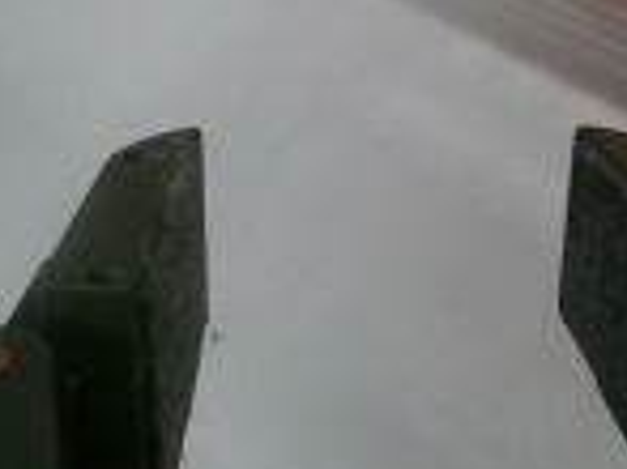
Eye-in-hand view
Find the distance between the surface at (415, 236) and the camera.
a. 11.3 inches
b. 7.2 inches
b
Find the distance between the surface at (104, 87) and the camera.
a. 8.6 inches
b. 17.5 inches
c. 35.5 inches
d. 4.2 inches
a
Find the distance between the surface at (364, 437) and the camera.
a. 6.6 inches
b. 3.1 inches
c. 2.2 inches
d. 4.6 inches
a
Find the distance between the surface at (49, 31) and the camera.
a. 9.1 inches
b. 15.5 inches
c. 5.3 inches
a
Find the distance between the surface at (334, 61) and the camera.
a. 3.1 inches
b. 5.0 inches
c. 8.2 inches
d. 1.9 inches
c
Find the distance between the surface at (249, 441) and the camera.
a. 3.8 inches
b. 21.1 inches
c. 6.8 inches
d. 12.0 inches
c
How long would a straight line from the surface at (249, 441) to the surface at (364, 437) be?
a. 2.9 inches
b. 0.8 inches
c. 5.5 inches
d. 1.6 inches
b
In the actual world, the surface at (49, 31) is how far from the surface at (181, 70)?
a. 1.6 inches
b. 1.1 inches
a
